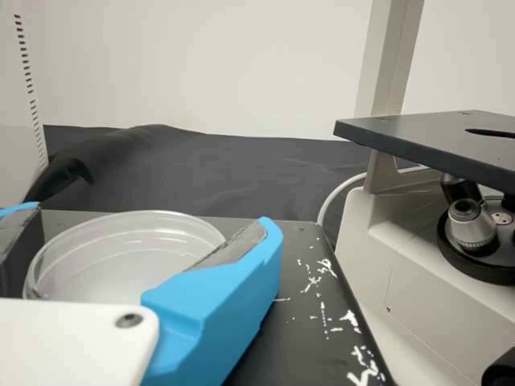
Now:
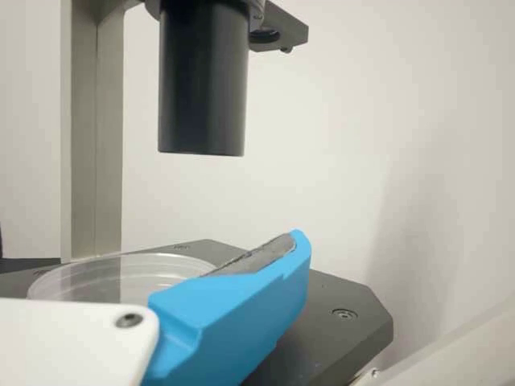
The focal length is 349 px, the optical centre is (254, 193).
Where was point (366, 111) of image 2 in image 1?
out of view
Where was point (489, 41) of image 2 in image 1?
out of view
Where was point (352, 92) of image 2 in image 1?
out of view
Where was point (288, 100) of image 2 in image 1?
out of view
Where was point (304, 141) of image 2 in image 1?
out of view
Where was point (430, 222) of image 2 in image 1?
out of view
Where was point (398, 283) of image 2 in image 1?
out of view
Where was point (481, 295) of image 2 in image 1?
out of view
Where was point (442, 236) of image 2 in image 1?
out of view
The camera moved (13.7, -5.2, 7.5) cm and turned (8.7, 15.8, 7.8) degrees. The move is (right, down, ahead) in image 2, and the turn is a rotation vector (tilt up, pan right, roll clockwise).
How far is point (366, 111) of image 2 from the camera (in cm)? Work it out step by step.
Match in image 1: out of view, so can't triangulate
Depth ≈ 43.0 cm
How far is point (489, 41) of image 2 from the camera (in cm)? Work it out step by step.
Match in image 1: out of view, so can't triangulate
Depth ≈ 35.6 cm
